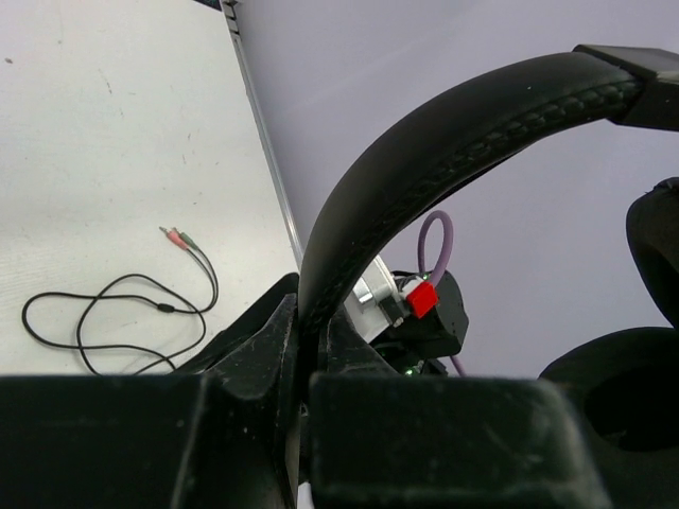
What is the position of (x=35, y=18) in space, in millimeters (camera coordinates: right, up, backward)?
(-358, 291, -499)

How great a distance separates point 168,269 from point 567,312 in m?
0.590

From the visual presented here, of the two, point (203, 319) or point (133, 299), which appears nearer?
point (133, 299)

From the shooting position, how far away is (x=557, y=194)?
60.8cm

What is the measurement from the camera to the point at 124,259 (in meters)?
0.526

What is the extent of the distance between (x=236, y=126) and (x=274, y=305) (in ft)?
1.758

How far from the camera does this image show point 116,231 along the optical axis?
0.524m

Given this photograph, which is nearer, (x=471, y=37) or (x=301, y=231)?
(x=471, y=37)

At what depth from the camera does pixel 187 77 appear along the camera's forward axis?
674 millimetres

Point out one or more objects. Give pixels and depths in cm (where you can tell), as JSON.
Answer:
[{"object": "stitched headband", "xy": [455, 134], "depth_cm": 8.4}, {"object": "table", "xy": [96, 127], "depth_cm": 53.1}, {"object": "cord", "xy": [106, 317]}]

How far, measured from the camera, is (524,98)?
0.080 meters

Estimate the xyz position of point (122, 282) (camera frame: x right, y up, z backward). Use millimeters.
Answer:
(-261, -30, -517)

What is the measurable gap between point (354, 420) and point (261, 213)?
73.0cm

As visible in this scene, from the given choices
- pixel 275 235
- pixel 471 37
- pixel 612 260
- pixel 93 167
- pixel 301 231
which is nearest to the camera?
pixel 93 167

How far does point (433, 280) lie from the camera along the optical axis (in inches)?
12.60

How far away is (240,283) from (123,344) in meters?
0.209

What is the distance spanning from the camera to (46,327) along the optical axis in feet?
1.441

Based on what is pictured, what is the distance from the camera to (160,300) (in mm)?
553
